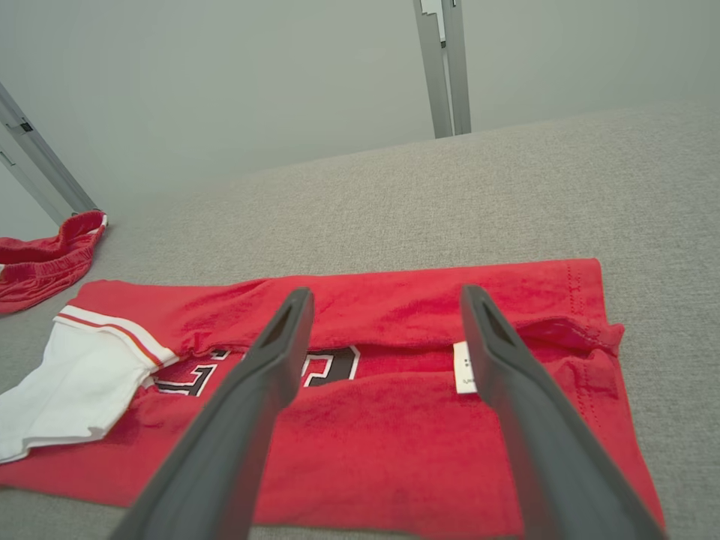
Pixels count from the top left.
1. What's the distance to point [486, 364] from the camera position? Roughly is fine. Use a full sentence.
The distance between the lens and point [486, 364] is 8 centimeters.
2. What's farther from the viewpoint: point [69, 286] or point [617, 68]? Use a full sentence.
Measured from the camera, the farther of point [69, 286] and point [617, 68] is point [617, 68].
3. Depth ordering question: point [584, 365] in front of point [160, 232] relative to the camera? Answer yes or no.
Yes.
4. Can you tell how far point [430, 200] is from the camera? Roughly is fine. Use a full sentence.
The depth of point [430, 200] is 34 centimeters.
5. Guess how far point [462, 132] is from the lens. Roughly is fine. Use a full sentence.
Point [462, 132] has a depth from the camera of 75 centimeters.
6. Could you tell me how far apart point [584, 365] and point [430, 200] really are? Roughly is fine. Use a full sentence.
The distance of point [584, 365] from point [430, 200] is about 21 centimeters.
